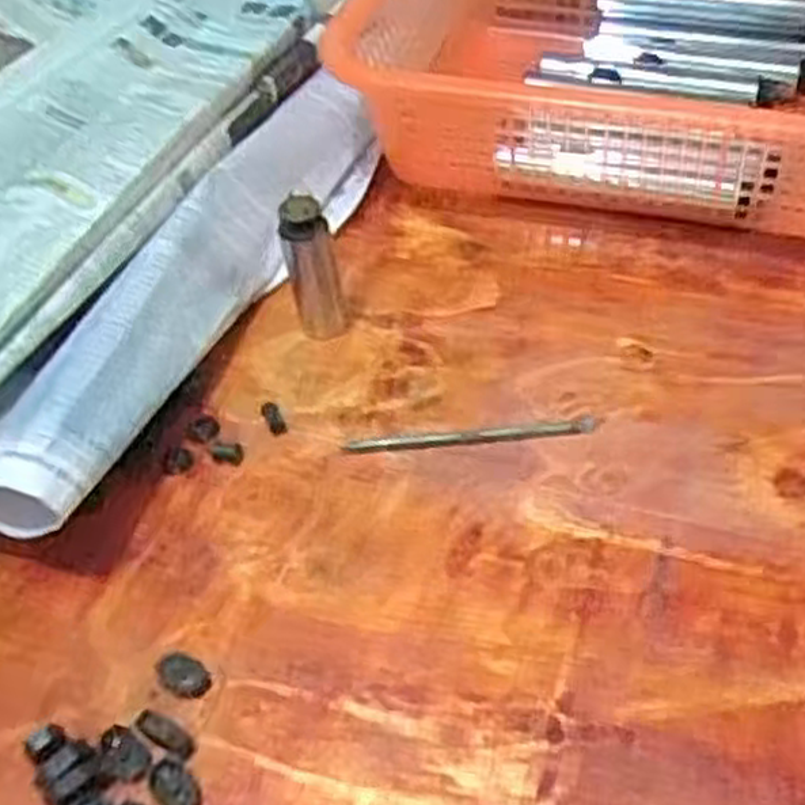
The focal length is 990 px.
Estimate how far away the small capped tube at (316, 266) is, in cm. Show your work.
Endpoints: (296, 193), (328, 338)
Real size ≈ 7.4 cm
Size in pixels = √((328 − 296)² + (338 − 193)²) = 148 px
Distance = focal length × real size ÷ size in pixels = 990 × 7.4 ÷ 148 = 49.5 cm
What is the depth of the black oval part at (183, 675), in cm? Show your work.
Endpoints: (156, 675), (212, 675)
Real size ≈ 2.2 cm
Size in pixels = 212 − 156 = 56 px
Distance = focal length × real size ÷ size in pixels = 990 × 2.2 ÷ 56 = 38.9 cm
